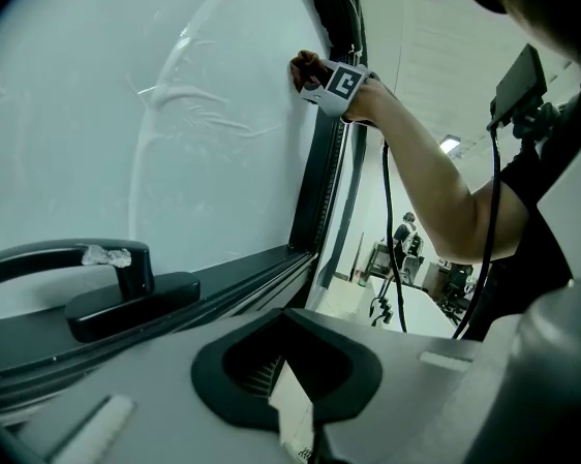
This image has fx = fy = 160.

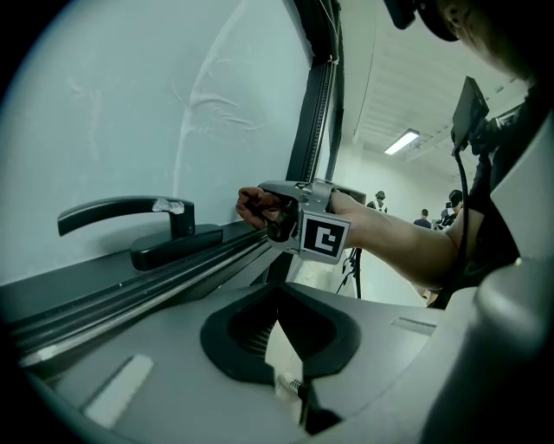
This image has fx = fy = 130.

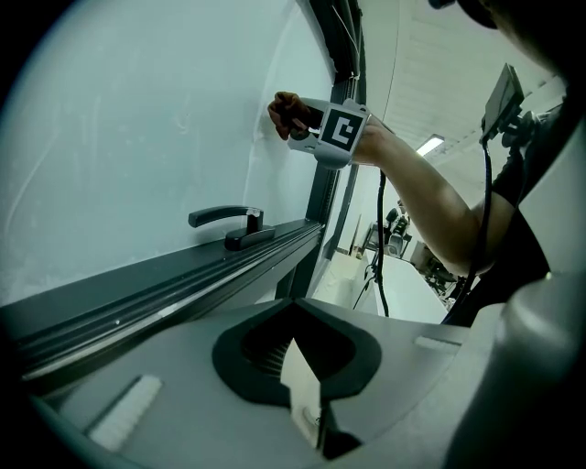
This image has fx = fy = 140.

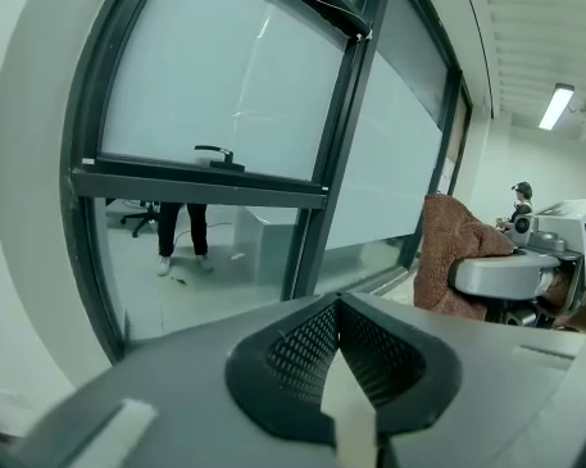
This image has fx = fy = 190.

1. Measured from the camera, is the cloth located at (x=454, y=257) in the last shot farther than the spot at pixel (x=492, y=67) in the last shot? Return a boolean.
false
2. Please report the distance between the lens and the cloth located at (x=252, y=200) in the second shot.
Approximately 0.216 m.
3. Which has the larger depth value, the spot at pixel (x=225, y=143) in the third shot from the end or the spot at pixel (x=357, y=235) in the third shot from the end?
The spot at pixel (x=225, y=143) in the third shot from the end sits farther back.
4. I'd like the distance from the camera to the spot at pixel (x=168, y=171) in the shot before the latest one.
Close to 0.120 m.
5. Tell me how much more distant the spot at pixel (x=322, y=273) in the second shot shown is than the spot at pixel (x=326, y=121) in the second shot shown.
Just about 1.557 m.
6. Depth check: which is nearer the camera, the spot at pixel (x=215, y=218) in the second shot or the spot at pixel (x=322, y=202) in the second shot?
The spot at pixel (x=322, y=202) in the second shot is nearer.
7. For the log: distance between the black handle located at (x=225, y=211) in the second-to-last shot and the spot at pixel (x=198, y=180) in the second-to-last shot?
Looks like 0.059 m.
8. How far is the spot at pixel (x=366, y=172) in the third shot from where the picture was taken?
That's 2.770 m.
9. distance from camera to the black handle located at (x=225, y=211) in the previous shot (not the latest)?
Roughly 0.169 m from the viewpoint.
